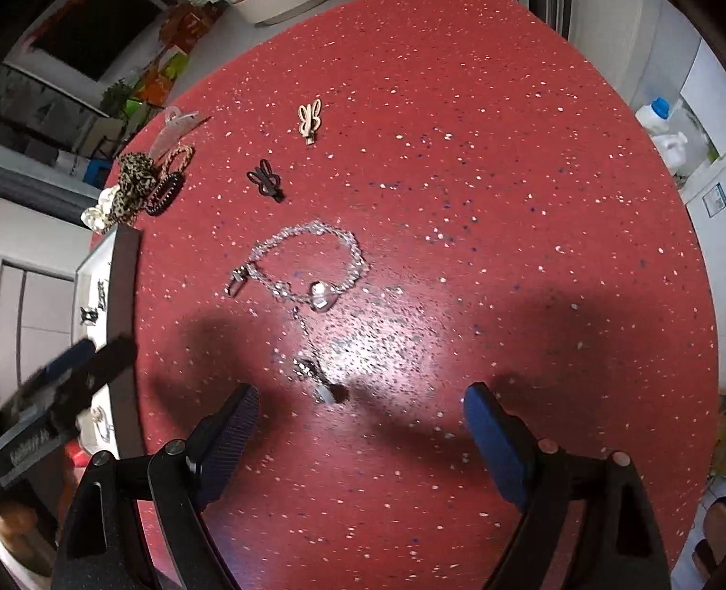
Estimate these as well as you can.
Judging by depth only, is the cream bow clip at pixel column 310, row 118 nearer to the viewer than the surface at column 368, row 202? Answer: nope
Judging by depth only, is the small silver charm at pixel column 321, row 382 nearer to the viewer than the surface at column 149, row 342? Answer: yep
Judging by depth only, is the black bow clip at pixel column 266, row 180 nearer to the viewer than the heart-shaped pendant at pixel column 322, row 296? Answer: nope
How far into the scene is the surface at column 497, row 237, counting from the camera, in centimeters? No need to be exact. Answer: ~15 centimeters
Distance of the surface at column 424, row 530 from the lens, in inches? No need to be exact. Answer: ~5 inches
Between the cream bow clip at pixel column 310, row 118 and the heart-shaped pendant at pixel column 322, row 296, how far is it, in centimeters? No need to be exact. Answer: ~15 centimeters
